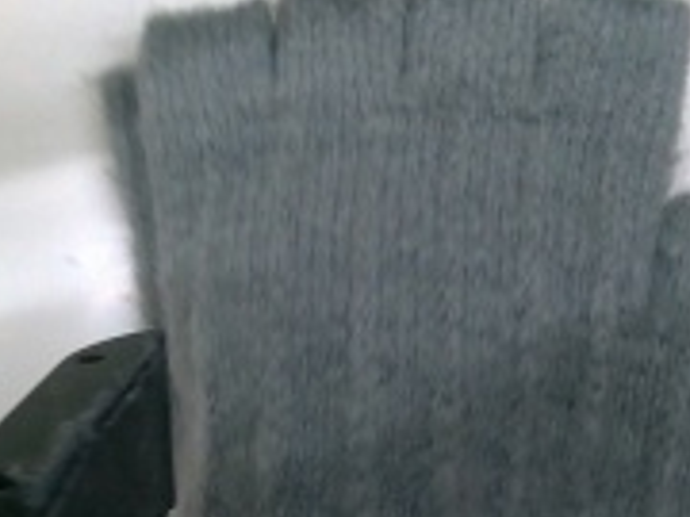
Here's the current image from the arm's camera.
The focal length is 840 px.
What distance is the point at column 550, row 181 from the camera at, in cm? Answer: 15 centimetres.
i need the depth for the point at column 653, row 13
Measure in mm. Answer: 160 millimetres.
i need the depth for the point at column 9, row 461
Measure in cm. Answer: 7 centimetres.
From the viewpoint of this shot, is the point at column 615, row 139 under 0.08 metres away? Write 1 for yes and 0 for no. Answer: 0
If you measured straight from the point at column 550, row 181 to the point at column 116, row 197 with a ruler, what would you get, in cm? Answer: 8 centimetres.
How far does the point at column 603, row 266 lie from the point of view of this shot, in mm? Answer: 144 millimetres.
